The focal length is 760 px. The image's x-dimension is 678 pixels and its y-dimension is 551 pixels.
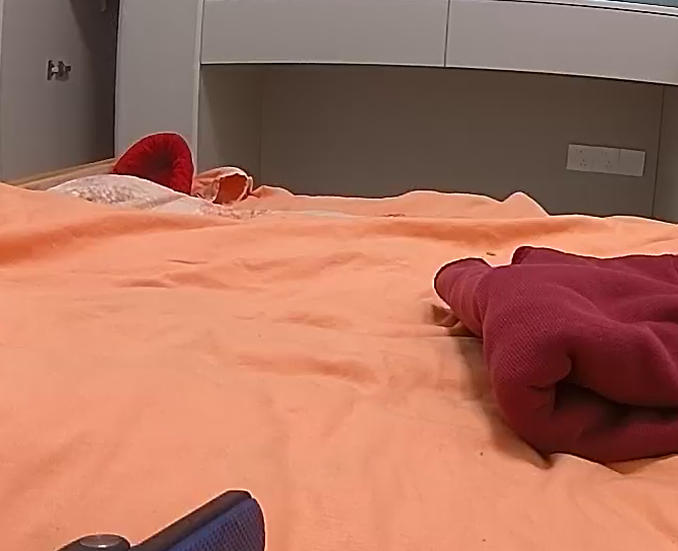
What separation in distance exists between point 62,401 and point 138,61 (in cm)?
200.8

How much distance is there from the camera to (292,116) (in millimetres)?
2571

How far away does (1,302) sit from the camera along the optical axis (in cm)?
48.3

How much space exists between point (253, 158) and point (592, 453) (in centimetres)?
232.2

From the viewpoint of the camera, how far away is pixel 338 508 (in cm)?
24.8

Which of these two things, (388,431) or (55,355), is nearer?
(388,431)

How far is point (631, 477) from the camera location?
0.951 feet

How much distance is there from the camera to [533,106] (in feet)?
7.828

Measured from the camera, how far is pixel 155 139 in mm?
1455

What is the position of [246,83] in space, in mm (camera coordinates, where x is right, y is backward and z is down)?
(-318, -2421, -620)

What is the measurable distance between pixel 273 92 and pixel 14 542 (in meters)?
2.461

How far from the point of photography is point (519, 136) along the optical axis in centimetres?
241.8

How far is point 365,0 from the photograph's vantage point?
194.6cm

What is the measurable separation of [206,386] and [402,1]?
1779mm

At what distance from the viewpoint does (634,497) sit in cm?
25.9

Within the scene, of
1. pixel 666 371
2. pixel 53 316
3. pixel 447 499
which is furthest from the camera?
pixel 53 316

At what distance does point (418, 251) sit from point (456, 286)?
0.181 m

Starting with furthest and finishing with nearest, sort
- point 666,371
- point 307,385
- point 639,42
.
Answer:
point 639,42 → point 307,385 → point 666,371

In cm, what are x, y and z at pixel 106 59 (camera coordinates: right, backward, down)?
(-82.7, -247.1, -73.6)

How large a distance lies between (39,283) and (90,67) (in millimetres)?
2075

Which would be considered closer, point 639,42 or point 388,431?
point 388,431

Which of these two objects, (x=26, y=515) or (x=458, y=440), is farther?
(x=458, y=440)

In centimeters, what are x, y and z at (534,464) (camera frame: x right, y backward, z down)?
(8.0, -30.1, 7.9)
